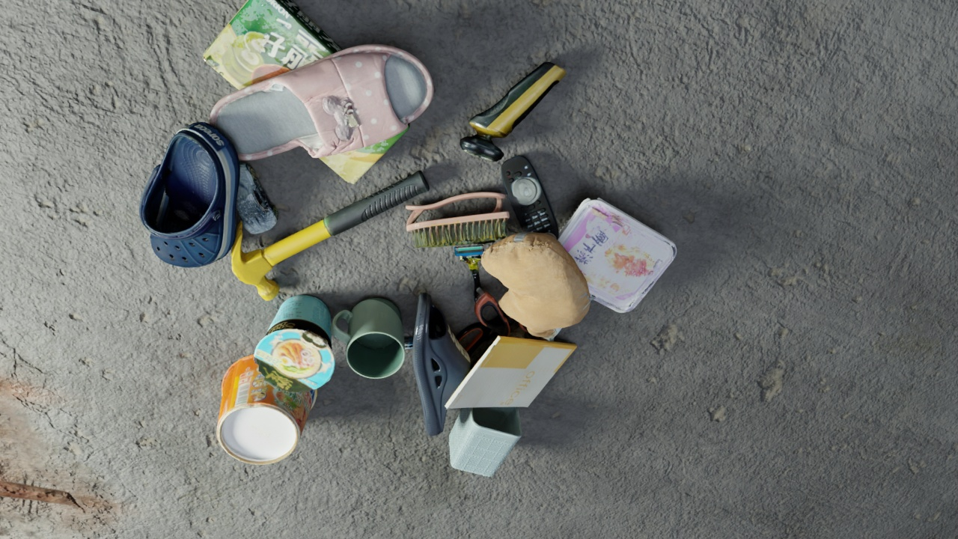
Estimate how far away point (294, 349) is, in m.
0.947
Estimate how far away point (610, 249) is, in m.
0.990
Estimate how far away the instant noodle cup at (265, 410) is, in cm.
106.6
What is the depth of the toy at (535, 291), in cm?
97.9
